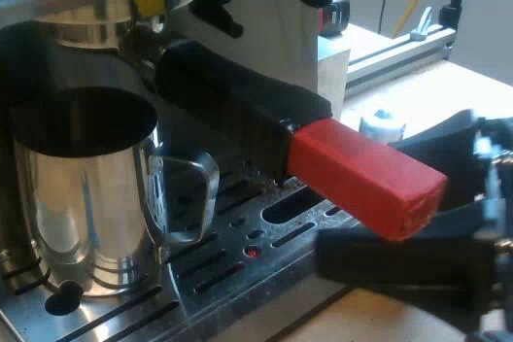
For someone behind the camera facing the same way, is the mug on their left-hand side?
yes
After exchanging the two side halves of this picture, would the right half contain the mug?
yes
